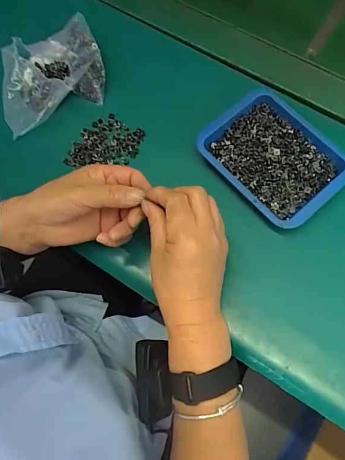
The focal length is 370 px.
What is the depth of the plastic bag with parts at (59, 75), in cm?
45.5
